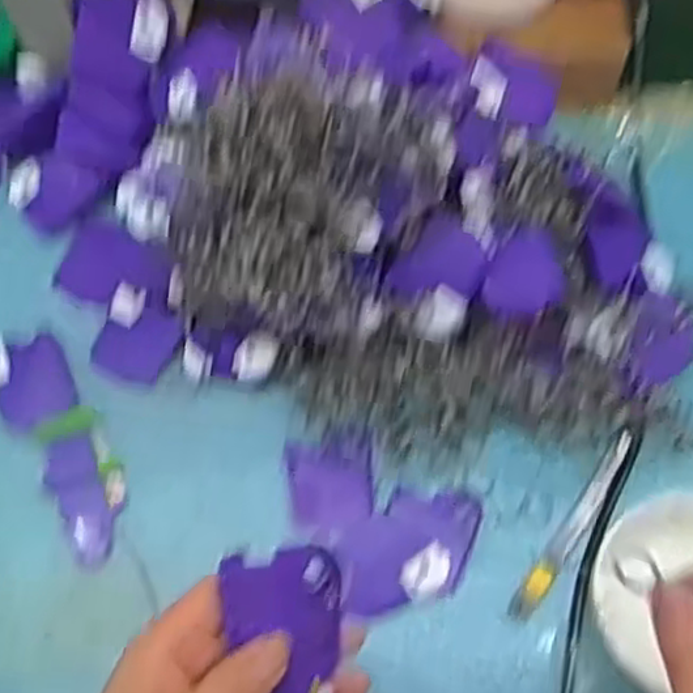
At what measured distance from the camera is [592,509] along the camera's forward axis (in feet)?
1.694

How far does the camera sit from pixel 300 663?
38.1 cm

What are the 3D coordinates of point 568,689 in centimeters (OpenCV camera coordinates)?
(11.6, 18.0, 47.8)

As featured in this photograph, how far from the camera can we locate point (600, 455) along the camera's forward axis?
52.6cm

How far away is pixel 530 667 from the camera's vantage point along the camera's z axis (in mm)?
482

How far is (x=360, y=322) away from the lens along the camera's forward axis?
53.0 centimetres

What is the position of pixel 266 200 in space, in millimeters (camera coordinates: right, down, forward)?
(-44, -80, 494)

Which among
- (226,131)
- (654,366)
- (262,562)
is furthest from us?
(654,366)

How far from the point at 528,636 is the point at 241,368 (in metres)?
0.219

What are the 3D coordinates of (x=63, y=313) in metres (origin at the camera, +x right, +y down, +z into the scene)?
(-0.182, -0.021, 0.575)

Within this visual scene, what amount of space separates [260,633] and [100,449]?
0.202 m

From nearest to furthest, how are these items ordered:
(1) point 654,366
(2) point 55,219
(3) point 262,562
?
(3) point 262,562 → (1) point 654,366 → (2) point 55,219

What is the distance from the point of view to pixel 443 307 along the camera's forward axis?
0.523 m

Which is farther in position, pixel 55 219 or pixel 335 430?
pixel 55 219

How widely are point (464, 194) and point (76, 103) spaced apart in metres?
0.260

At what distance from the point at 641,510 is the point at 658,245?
178mm

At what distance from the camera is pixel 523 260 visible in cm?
52.2

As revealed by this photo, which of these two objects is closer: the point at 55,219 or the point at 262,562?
the point at 262,562

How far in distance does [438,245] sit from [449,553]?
176 millimetres

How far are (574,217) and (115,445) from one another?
11.98 inches

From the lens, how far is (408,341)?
522 mm

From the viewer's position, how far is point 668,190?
0.607 m
